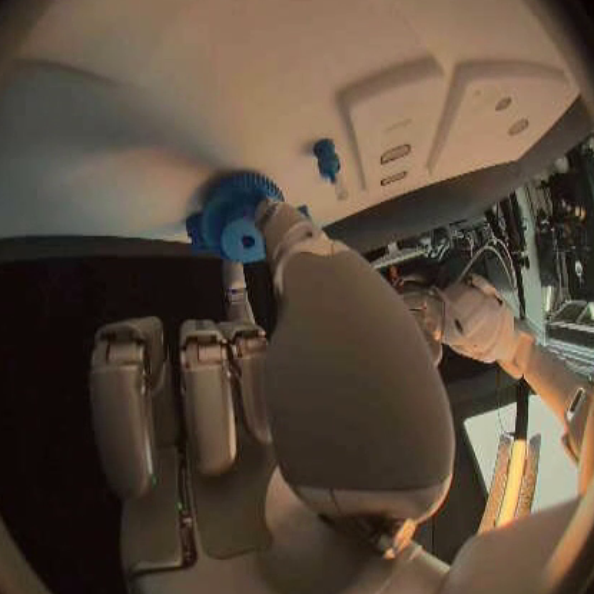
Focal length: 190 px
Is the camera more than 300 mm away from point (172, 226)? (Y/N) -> N
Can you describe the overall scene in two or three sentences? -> A pale robotic hand with jointed fingers is seen up close, pinching a blue toothed part near a light-coloured surface. Another small blue part is on that surface, close to some recessed panels. Another robotic arm and a cluttered area of equipment are visible to the right.
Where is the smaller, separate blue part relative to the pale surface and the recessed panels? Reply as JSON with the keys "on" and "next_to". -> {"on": "pale surface", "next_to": "recessed panels"}
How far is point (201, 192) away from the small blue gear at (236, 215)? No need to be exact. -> 29 mm
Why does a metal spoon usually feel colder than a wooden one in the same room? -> Metal conducts heat away from your hand faster than wood does.
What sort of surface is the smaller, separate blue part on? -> A smooth, pale surface
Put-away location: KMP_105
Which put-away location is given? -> KMP_105
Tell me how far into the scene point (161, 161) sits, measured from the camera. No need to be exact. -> 74 mm
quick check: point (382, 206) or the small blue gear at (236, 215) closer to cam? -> the small blue gear at (236, 215)
